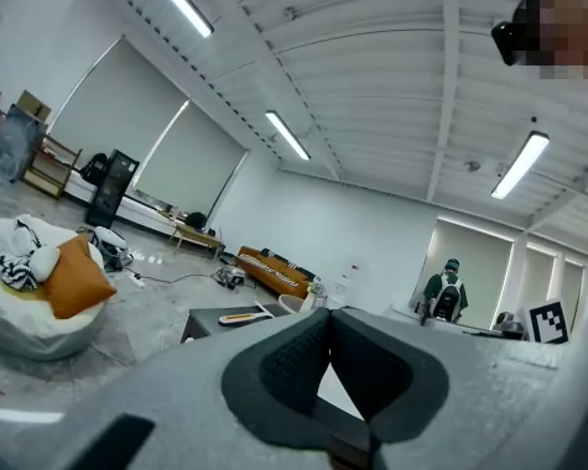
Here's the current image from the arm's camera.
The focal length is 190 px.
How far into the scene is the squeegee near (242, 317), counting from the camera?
0.63 m
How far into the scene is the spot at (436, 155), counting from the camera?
1.76 m
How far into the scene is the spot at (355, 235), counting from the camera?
3.54 m
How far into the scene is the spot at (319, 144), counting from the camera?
3.01 m
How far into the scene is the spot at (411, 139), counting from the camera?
1.94 m
